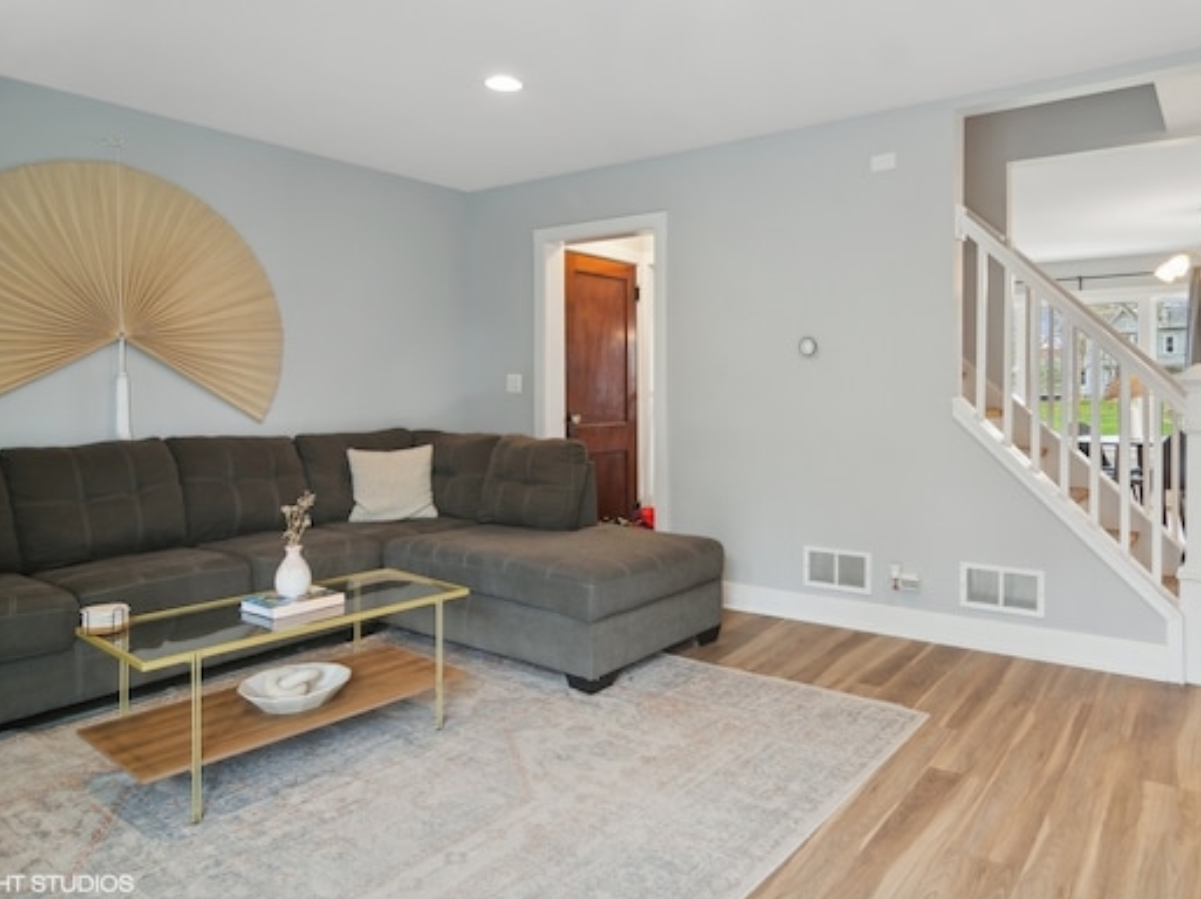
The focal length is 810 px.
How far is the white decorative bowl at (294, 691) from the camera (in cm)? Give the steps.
Opposite edges: (237, 692), (351, 672)
Real size ≈ 36.7 cm
Size in pixels = √((351 - 237)² + (692 - 672)²) = 116 px
Distance = focal length · real size / size in pixels = 810 · 36.7 / 116 = 256.3 cm
